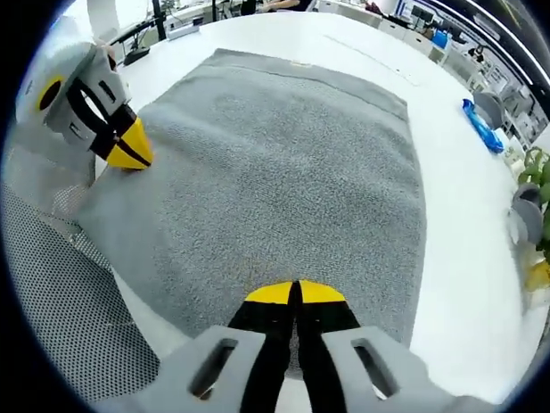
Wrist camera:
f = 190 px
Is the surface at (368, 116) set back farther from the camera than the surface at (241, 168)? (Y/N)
Y
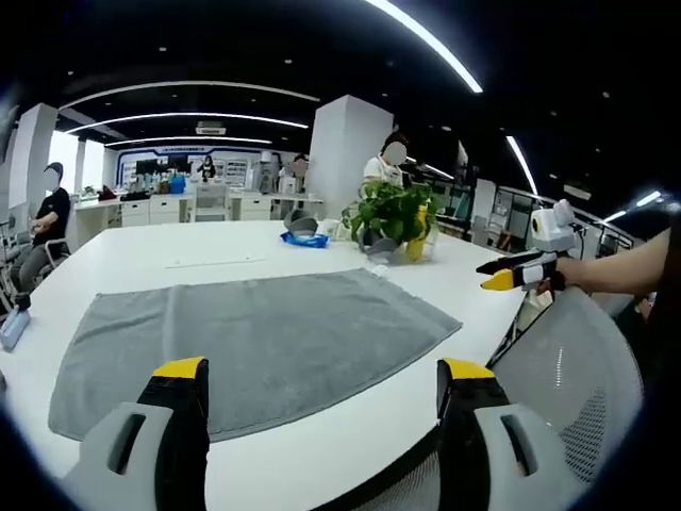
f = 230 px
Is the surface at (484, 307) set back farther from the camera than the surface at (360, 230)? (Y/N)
N
